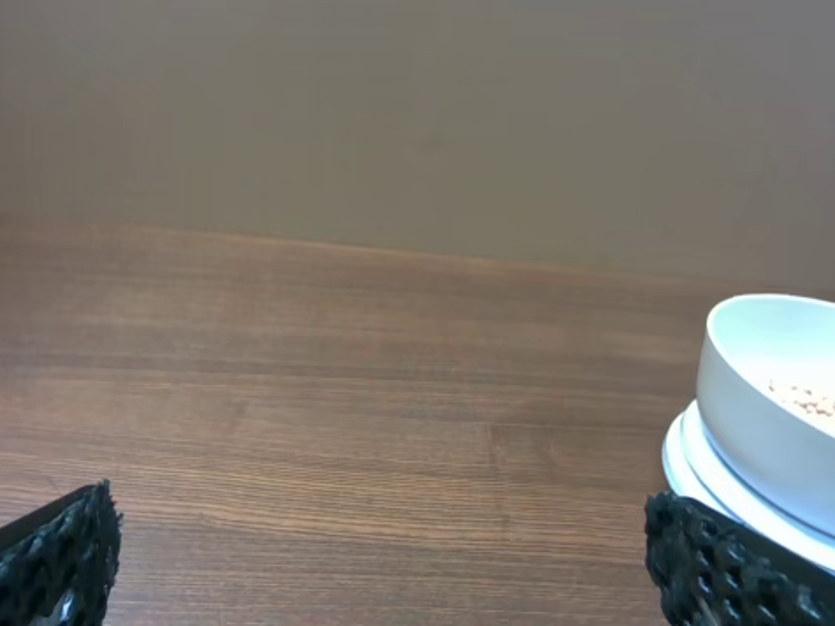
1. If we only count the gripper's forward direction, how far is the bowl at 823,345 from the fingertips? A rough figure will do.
24 centimeters
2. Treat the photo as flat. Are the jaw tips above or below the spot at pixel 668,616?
above
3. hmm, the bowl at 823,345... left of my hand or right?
right
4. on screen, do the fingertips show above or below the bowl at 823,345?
below
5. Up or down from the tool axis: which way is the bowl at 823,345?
down
